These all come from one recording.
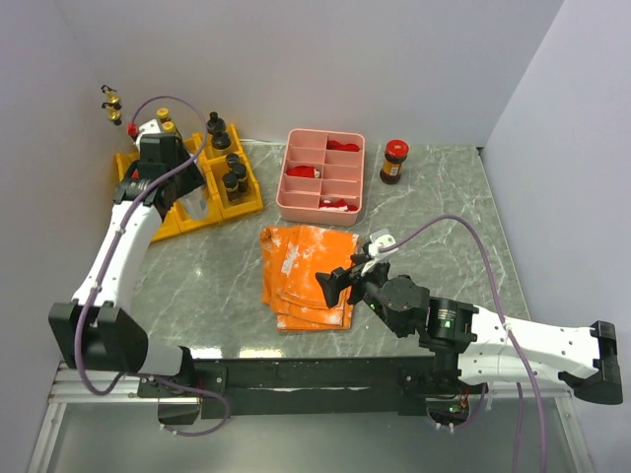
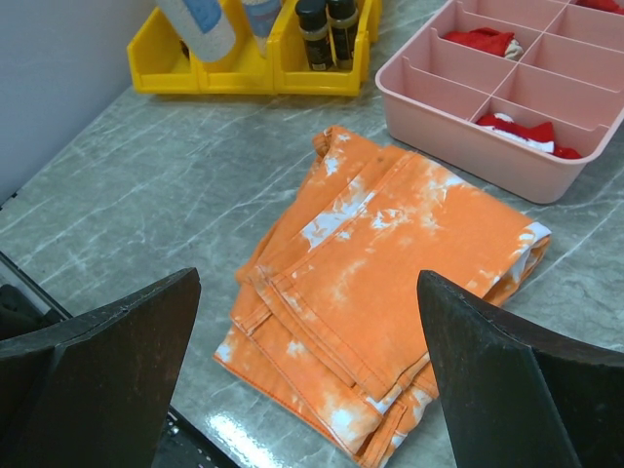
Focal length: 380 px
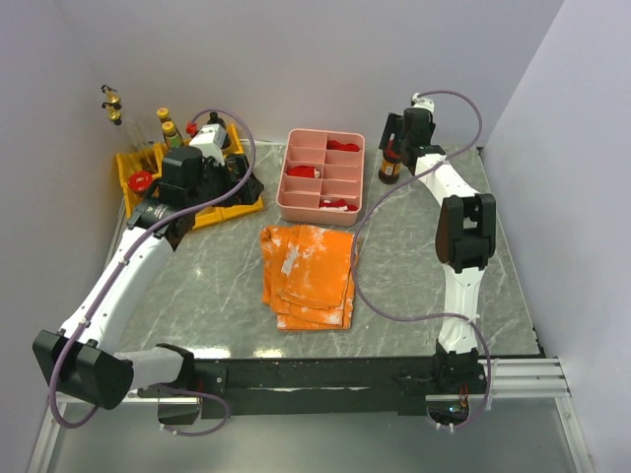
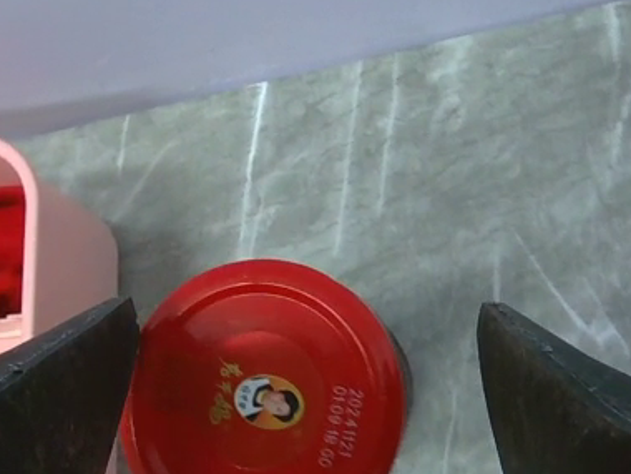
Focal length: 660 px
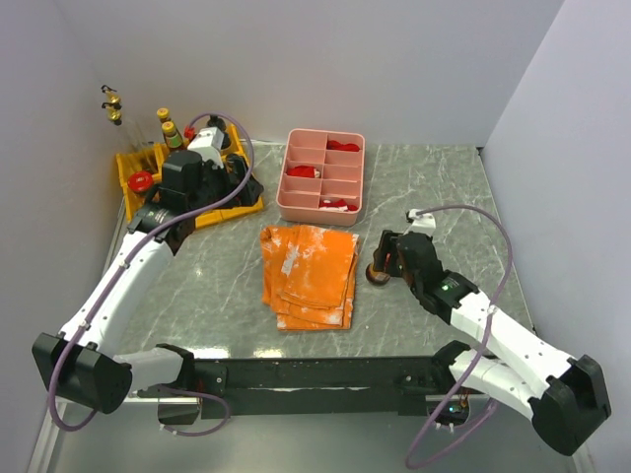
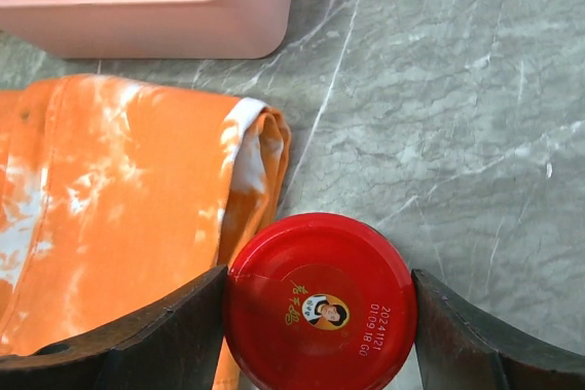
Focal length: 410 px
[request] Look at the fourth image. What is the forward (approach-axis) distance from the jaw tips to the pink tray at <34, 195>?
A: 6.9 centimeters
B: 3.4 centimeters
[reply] A
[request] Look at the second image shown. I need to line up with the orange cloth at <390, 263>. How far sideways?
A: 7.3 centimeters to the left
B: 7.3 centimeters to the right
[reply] B
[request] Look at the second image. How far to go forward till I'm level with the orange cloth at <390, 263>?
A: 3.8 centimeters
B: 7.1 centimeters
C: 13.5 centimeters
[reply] C
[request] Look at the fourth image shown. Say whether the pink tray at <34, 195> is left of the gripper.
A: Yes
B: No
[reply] A
